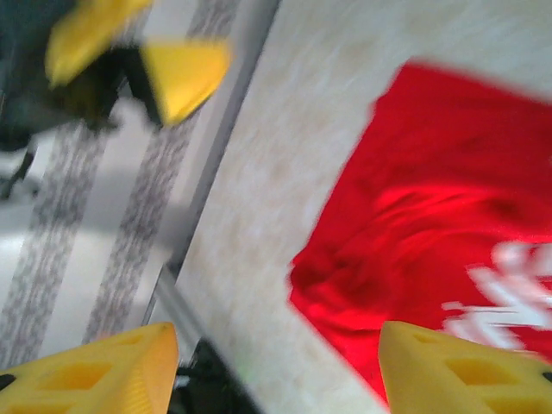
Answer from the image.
the point at (x=134, y=360) or the point at (x=185, y=289) in front: point at (x=134, y=360)
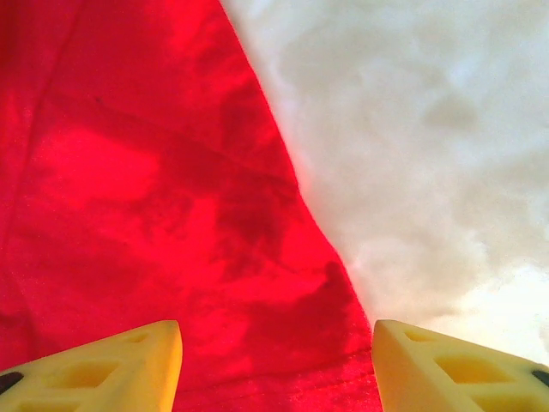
the point at (x=463, y=332) or the point at (x=234, y=308) in front: point at (x=463, y=332)
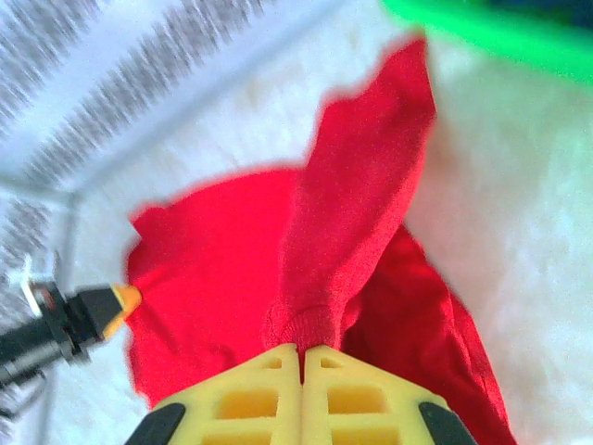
the point at (x=197, y=231) or the point at (x=511, y=286) in front: point at (x=511, y=286)
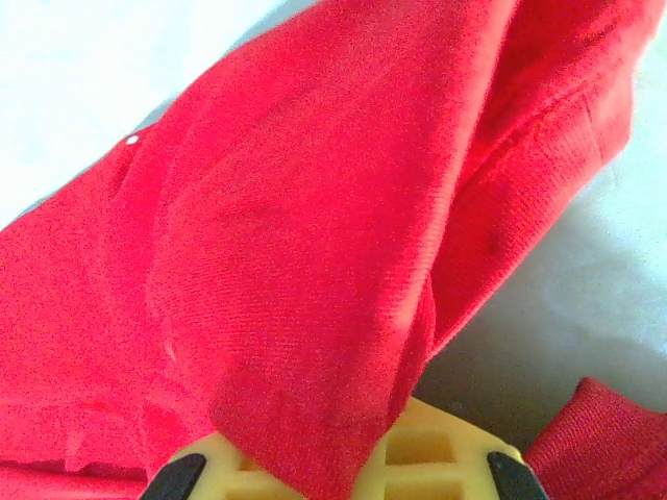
the point at (x=561, y=195) or the point at (x=27, y=34) in front: point at (x=561, y=195)
